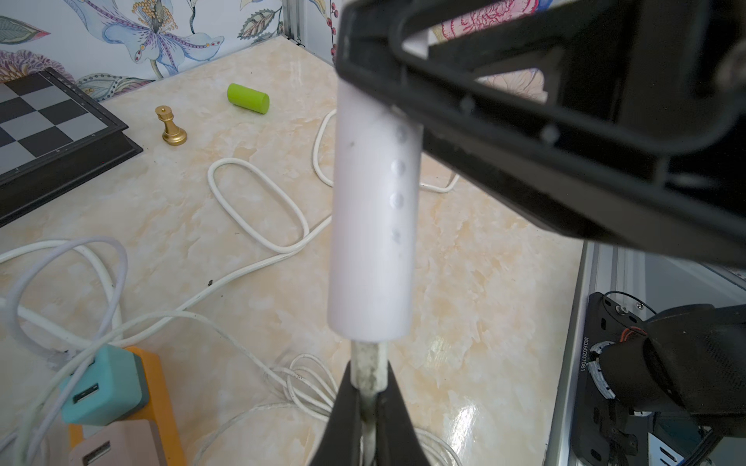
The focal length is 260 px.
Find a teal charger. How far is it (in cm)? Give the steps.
Location: (110, 393)
Edges: (82, 377), (136, 410)
Span in the image = sqrt((136 - 82)^2 + (410 - 377)^2) = 63 px
Physical span ≈ 4.0 cm
Distance = focal length * physical span / span in the image = 260 * 4.0 / 63 = 16.5 cm
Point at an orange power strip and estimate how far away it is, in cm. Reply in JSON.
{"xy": [156, 411], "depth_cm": 19.7}
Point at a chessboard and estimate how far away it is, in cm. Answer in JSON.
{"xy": [63, 141], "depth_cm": 29.7}
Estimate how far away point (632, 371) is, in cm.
26.1
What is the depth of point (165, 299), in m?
0.265
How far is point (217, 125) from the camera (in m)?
0.404
